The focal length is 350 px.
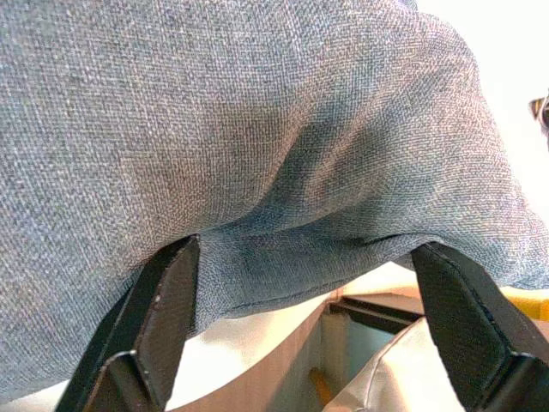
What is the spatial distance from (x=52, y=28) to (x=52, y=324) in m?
0.062

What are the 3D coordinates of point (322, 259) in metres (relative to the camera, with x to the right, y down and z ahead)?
(0.016, 0.019, 0.117)

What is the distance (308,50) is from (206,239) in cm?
6.6

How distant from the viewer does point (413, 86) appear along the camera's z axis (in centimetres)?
9.0

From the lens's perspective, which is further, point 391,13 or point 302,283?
point 302,283

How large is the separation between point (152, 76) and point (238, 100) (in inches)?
0.70

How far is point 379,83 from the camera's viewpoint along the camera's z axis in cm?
8.6

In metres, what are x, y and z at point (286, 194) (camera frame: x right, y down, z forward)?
(0.003, -0.002, 0.099)

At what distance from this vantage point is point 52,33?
0.063 metres

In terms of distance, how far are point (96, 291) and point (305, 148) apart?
0.061 m

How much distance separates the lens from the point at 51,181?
0.217ft

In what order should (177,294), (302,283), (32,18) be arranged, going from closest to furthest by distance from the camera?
(32,18), (177,294), (302,283)

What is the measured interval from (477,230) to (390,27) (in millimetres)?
62

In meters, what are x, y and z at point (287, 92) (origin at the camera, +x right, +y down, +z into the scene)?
(0.003, -0.025, 0.078)

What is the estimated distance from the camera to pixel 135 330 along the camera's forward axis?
0.067 meters

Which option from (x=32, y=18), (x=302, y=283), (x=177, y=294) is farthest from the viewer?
(x=302, y=283)

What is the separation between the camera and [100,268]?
7.6 cm

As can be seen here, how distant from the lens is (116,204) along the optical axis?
2.85 inches

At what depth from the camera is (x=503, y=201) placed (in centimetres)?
10.2

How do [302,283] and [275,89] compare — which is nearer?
[275,89]

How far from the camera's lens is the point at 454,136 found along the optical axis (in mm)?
94
